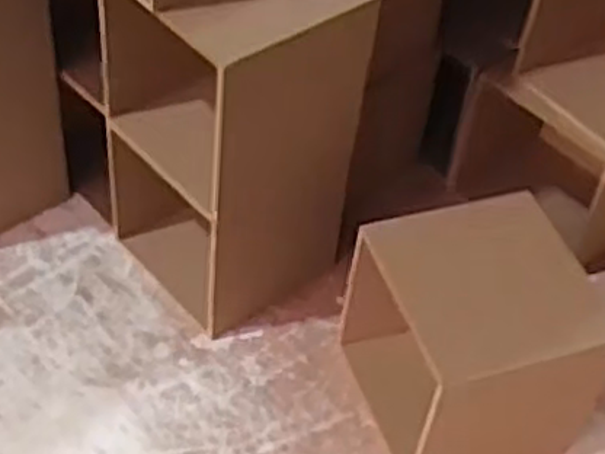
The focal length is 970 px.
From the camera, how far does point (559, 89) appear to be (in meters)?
0.683

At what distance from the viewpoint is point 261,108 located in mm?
504

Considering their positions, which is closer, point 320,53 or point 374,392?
point 320,53

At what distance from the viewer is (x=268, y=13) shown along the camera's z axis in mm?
494

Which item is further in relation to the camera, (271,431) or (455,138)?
(455,138)

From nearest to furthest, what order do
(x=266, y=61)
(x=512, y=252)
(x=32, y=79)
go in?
(x=266, y=61)
(x=512, y=252)
(x=32, y=79)

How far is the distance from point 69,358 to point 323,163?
201 millimetres

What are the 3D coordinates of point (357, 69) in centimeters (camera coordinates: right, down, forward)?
(3.0, -8.8, 54.3)

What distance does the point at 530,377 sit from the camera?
50.7cm

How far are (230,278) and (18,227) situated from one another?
7.00 inches

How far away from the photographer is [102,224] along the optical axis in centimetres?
68.4

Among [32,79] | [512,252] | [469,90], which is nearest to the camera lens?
[512,252]

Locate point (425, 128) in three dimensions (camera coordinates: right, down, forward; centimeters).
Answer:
(8.9, -7.2, 71.7)

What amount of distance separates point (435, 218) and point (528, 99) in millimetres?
134

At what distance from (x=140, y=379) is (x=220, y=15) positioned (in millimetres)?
235

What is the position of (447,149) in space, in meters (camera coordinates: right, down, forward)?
(0.106, -0.057, 0.723)

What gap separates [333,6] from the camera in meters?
0.505

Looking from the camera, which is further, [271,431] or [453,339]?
[271,431]

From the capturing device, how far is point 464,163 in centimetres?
72.5

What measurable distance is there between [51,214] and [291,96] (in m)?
0.247

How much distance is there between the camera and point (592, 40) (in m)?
0.686

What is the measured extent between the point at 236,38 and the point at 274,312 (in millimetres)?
227

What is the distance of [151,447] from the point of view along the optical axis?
0.566 m
